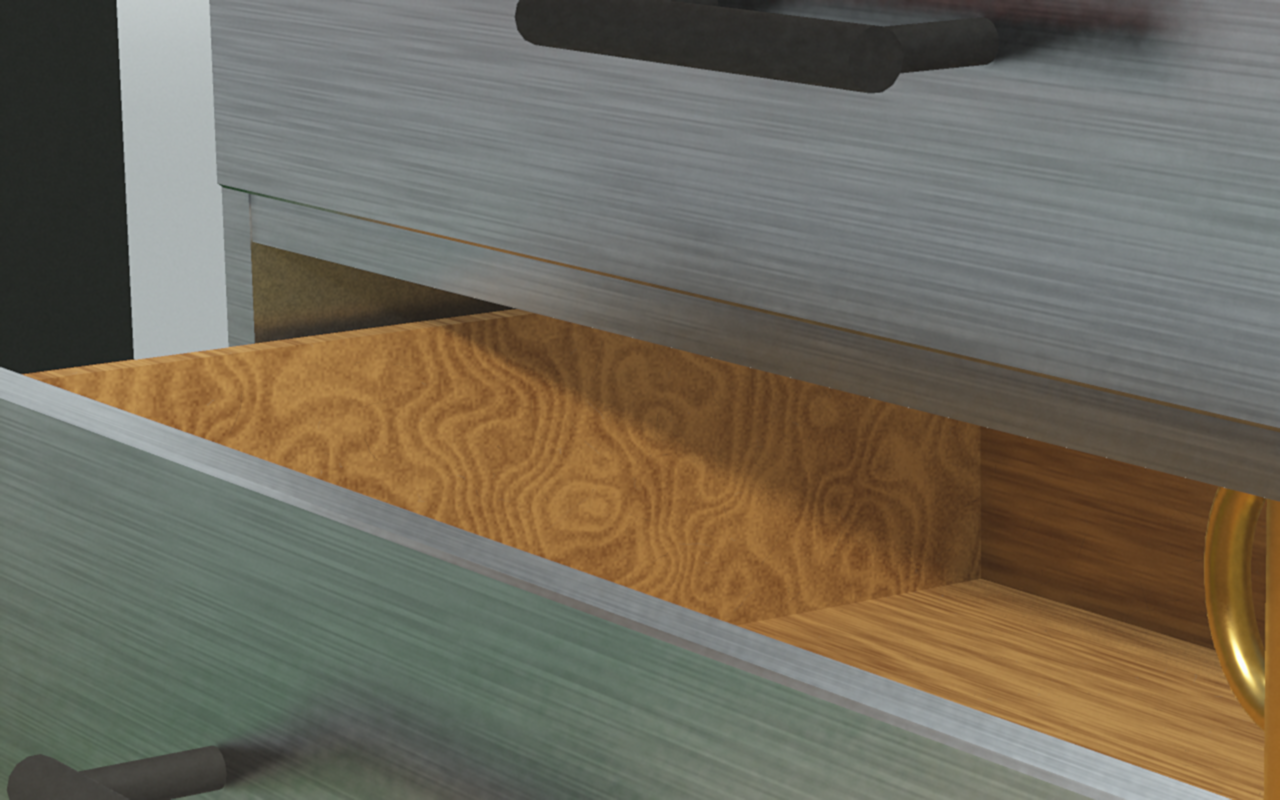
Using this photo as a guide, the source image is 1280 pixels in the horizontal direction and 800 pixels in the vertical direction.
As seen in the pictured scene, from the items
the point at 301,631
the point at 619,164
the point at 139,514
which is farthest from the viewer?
the point at 619,164

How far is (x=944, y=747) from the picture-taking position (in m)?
0.496

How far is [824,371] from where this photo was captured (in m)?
0.715

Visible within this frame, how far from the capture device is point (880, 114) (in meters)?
0.671

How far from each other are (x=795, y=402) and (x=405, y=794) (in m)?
0.370

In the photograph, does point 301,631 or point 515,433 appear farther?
point 515,433

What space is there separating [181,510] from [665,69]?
0.128 meters

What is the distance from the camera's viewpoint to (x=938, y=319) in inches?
26.14

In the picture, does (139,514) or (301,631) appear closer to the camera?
(301,631)

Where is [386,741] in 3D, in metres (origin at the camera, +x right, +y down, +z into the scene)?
(-0.041, 0.055, 0.624)

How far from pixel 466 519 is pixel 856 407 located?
4.63 inches

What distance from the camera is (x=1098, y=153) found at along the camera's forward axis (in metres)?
0.623

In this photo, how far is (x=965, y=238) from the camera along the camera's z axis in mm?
655

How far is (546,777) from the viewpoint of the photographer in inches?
22.92

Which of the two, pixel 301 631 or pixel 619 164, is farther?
pixel 619 164

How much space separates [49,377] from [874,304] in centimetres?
25.2

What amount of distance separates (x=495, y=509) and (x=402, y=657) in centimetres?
31.6

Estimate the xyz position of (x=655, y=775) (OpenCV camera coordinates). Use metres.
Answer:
(0.002, 0.054, 0.556)

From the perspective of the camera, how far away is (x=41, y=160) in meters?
3.189

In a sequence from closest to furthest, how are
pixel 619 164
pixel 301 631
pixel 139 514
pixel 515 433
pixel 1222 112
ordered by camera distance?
1. pixel 1222 112
2. pixel 301 631
3. pixel 139 514
4. pixel 619 164
5. pixel 515 433

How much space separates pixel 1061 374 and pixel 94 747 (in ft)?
0.668

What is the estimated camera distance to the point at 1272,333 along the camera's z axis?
593 mm

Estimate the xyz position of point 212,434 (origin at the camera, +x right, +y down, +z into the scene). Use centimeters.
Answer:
(-9.8, 0.8, 88.6)
